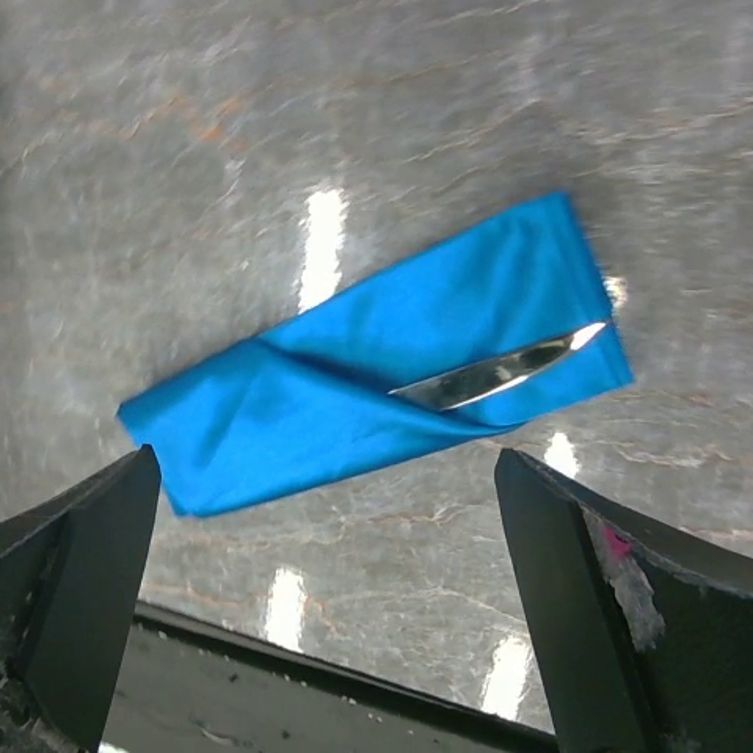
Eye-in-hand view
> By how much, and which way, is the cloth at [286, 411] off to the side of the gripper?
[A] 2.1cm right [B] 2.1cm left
B
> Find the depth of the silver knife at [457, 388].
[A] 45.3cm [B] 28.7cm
B
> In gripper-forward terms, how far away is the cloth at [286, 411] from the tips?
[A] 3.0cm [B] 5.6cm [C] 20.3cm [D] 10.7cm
D
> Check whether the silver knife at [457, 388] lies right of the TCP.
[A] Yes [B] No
A
